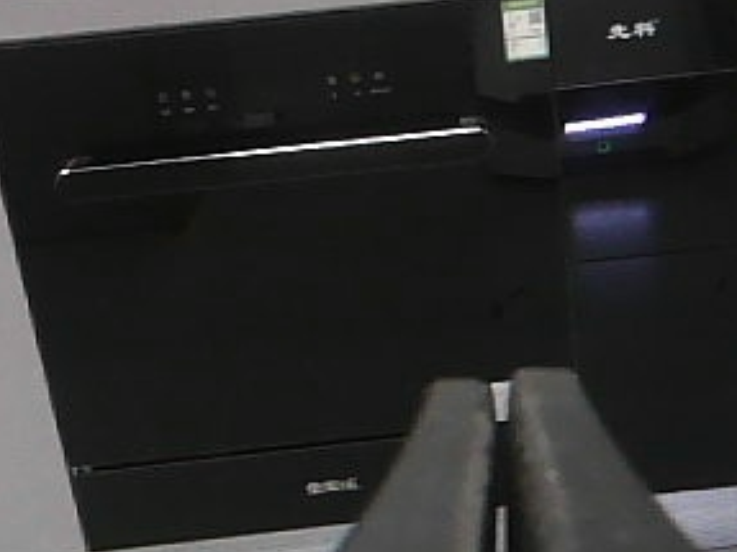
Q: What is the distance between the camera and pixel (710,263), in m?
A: 1.390 m
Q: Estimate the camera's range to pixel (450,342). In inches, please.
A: 56.7 in
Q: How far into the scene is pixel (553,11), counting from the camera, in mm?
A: 1274 mm
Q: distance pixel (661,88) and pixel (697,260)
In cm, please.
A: 20.6 cm
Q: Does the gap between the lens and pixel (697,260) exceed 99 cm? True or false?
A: True
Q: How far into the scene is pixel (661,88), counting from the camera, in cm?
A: 130.4 cm
